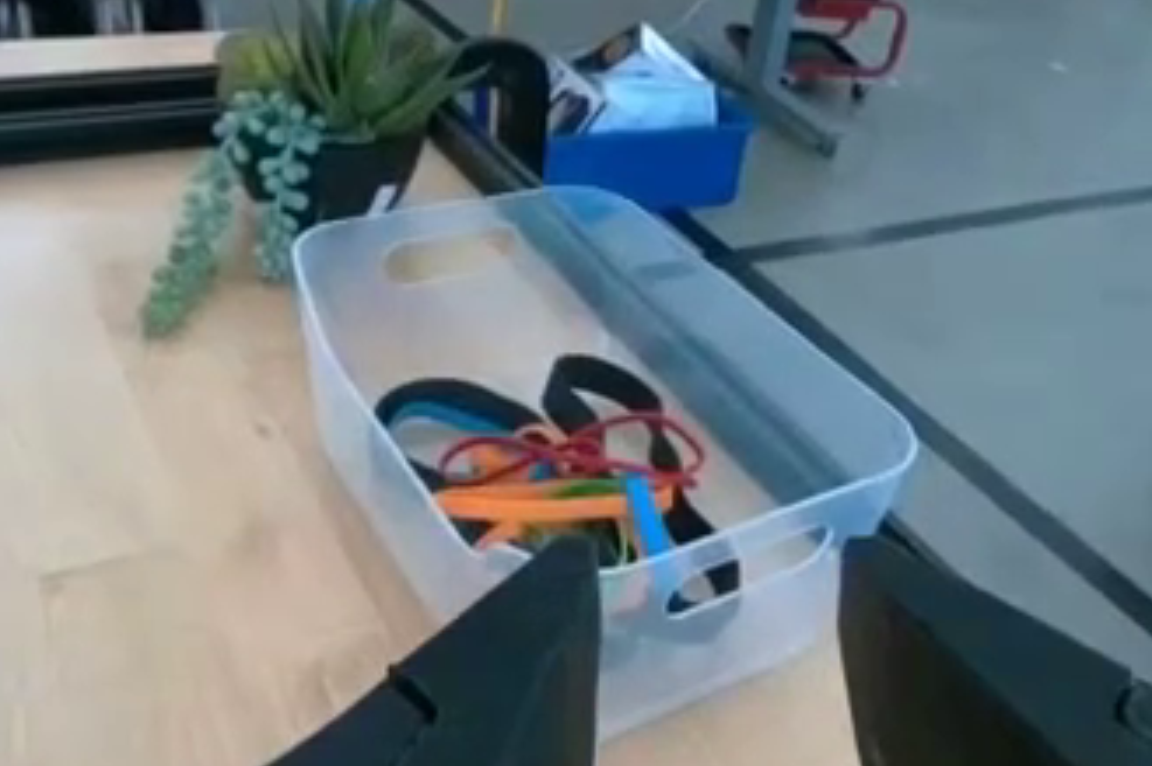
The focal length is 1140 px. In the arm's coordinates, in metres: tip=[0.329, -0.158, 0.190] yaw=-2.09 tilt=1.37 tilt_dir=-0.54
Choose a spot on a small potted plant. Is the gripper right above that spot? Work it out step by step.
Small potted plant: pixel (337, 85)
Going straight down, the gripper lands: below the image
Error right in the image ≈ -0.124 m
Error up in the image ≈ 0.421 m
Image right, in the arm's axes = (cos(yaw), sin(yaw)) = (cos(-2.09), sin(-2.09)) = (-0.496, -0.868)
Image up, in the arm's axes = (-sin(yaw), cos(yaw)) = (0.868, -0.496)
Move = error right * image right + error up * image up = -0.124 * (-0.496, -0.868) + 0.421 * (0.868, -0.496) = (0.427, -0.101) m
New position = tip + move = (0.329, -0.158) + (0.427, -0.101) = (0.756, -0.259) m
Distance to move = sqrt(0.427^2 + (-0.101)^2) = 0.439 m
Lined up (within 0.02 m)? 0.439 >= 0.02, so no
